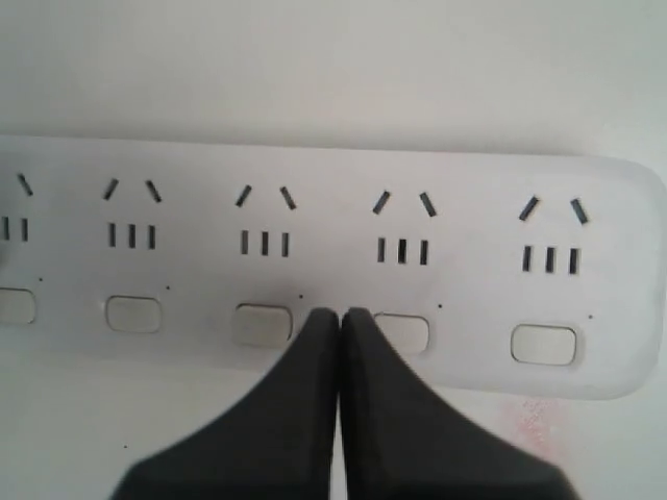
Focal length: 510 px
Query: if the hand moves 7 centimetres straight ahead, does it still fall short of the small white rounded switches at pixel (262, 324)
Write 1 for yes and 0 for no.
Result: 0
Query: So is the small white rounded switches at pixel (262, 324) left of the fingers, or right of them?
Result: Left
